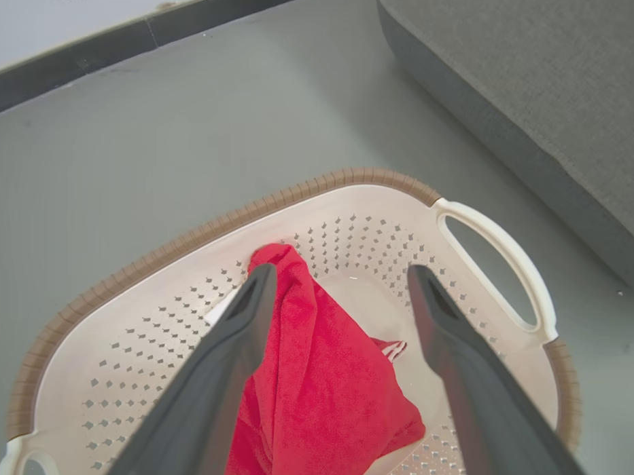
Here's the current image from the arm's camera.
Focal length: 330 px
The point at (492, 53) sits 30.8 cm from the camera.
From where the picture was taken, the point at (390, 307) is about 35.5 cm away.
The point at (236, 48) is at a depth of 57.8 cm.
